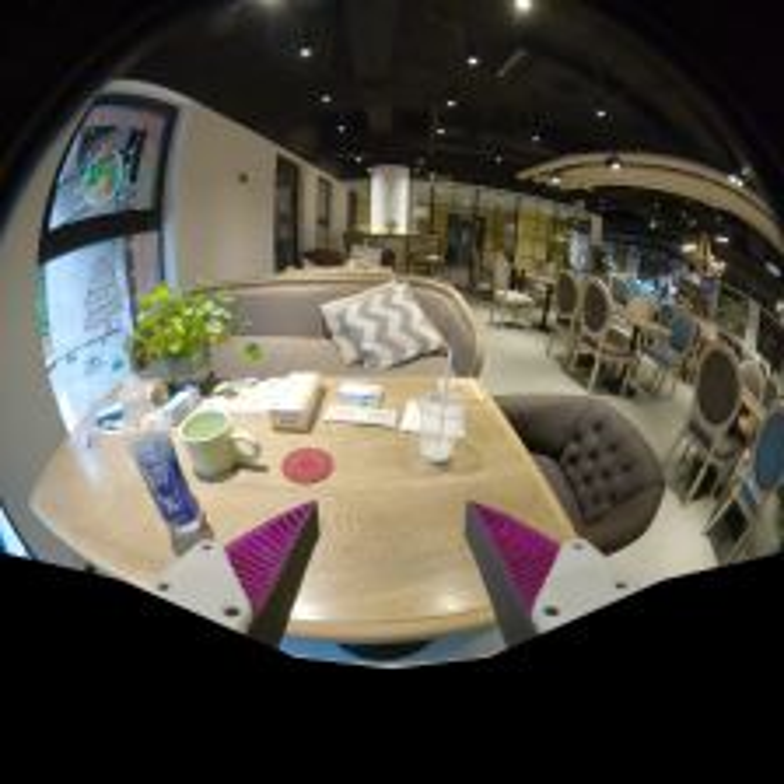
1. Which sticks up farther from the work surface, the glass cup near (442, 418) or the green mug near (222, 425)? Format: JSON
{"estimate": "glass cup"}
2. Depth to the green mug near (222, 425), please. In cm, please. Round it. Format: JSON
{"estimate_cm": 50}
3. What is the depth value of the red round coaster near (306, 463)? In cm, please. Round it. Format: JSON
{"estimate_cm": 51}
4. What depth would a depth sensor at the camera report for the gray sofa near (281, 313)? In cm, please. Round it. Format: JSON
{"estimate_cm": 163}
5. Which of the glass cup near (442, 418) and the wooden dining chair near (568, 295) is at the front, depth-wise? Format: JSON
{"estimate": "glass cup"}
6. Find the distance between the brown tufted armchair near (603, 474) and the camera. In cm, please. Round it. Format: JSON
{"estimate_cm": 70}
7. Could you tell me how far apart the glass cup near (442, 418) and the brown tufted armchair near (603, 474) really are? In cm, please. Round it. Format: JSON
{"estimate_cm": 61}
